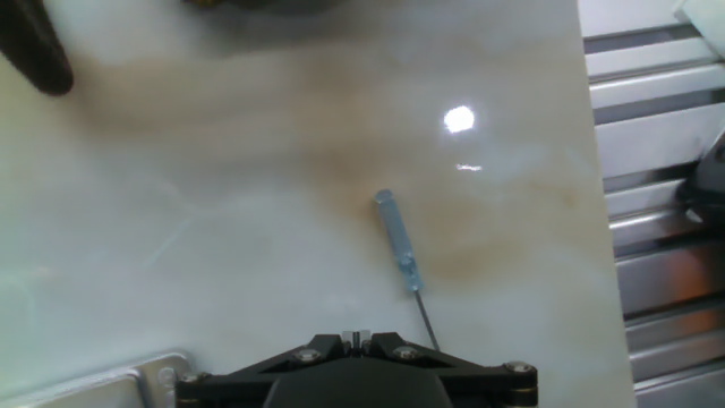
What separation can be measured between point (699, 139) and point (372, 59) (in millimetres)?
199

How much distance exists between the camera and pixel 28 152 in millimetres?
247

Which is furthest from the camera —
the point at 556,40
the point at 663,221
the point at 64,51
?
the point at 663,221

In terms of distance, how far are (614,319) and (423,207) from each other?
0.437 feet

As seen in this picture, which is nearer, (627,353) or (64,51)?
(64,51)

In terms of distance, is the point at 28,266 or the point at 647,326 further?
the point at 647,326

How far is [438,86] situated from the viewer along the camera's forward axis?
0.274m

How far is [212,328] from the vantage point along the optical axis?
266mm

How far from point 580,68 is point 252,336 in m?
0.230

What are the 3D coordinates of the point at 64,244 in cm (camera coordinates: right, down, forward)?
(-14.8, 2.2, 25.2)

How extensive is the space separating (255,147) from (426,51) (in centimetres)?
10.3

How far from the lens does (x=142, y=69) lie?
0.252m

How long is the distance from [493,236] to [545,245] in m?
0.031

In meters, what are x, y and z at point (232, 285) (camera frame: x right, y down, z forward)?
(-0.069, 0.044, 0.266)

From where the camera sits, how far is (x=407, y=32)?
270 mm

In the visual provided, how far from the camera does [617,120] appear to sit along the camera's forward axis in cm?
29.3

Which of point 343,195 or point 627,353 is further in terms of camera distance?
point 627,353

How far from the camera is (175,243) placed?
0.260 m

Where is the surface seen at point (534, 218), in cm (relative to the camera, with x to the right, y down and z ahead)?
(9.5, 1.1, 28.8)

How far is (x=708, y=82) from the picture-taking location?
0.981 feet

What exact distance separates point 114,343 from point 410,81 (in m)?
0.203

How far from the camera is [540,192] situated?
287 millimetres

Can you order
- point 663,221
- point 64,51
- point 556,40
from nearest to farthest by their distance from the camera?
point 64,51 < point 556,40 < point 663,221
